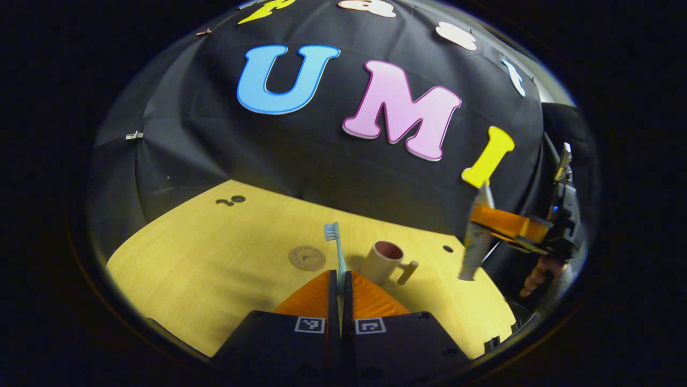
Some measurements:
[request] Looking at this photo, what's the depth of the coaster at (307, 257)? [inches]
[reply] 15.7 inches
[request] The desktop at (204, 258) vs the spot at (382, 112): is the first one nearer the camera?
[reply] yes
[request] I'd like the distance from the camera to the cup at (382, 262). [inches]
[reply] 13.0 inches
[request] dist the coaster at (307, 257) to the cup at (382, 262)? [inches]
[reply] 7.3 inches
[request] Is the spot at (260, 201) further away from the camera than the spot at (299, 302)?
[reply] yes
[request] What distance separates the spot at (209, 124) from the camera? [inches]
[reply] 17.8 inches
[request] What's the depth of the spot at (217, 205) in this frame? [inches]
[reply] 18.4 inches
[request] Depth estimate for the spot at (426, 113), please. [inches]
[reply] 17.5 inches
